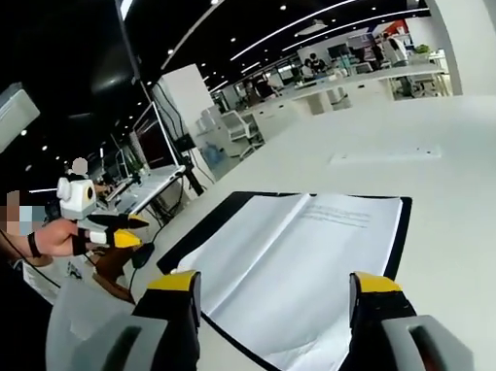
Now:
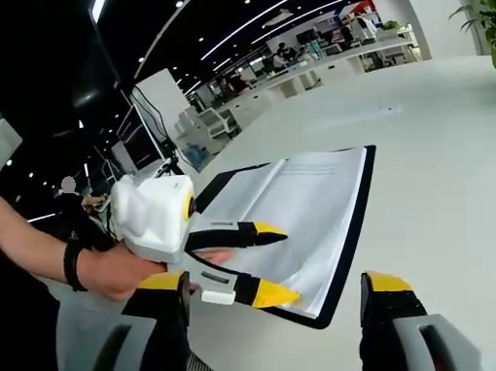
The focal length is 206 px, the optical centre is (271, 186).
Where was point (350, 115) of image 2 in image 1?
[384, 151]
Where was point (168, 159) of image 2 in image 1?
[182, 167]
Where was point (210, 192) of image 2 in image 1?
[223, 213]
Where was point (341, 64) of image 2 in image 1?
[371, 85]
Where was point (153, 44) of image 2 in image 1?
[184, 37]
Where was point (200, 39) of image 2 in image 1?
[232, 39]
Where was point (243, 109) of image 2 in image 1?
[267, 116]
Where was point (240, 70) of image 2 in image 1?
[268, 75]
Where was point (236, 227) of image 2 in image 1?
moved
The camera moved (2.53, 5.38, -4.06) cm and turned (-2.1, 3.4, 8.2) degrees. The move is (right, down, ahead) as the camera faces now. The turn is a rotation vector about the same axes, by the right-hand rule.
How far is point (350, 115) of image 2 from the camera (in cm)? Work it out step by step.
In image 1: (384, 151)
Lens distortion: too large to triangulate
Depth by eye ≈ 50.9 cm
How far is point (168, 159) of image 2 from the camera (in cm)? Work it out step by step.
In image 1: (182, 167)
Lens distortion: too large to triangulate
Depth by eye ≈ 65.6 cm
